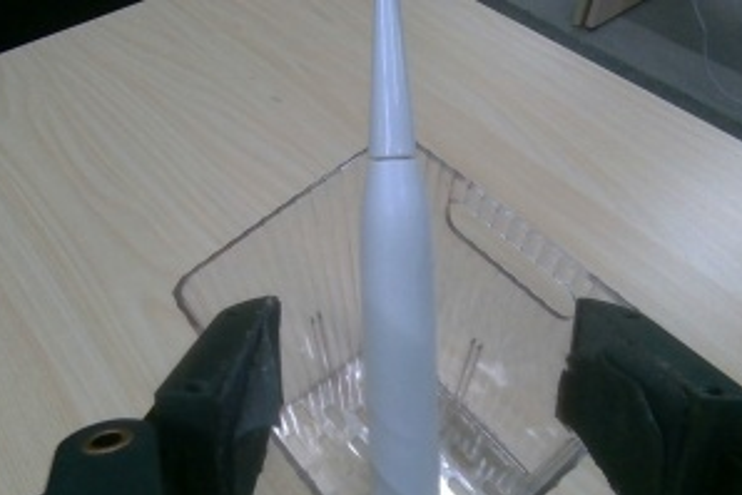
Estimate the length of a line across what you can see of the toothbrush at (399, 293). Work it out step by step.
True size: about 2.2 cm
Edges: (362, 295), (431, 293)
Apparent size = sqrt((431 - 362)^2 + (295 - 293)^2) = 69 px
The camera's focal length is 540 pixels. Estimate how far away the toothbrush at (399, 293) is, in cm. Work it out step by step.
Distance from the camera = focal length * true size / apparent size = 540 * 2.2 / 69 = 17.2 cm
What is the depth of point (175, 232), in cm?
30.9
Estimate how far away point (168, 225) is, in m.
0.312
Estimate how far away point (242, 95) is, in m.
0.379
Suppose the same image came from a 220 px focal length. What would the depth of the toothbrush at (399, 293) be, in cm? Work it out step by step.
Distance from the camera = focal length * true size / apparent size = 220 * 2.2 / 69 = 7.0 cm
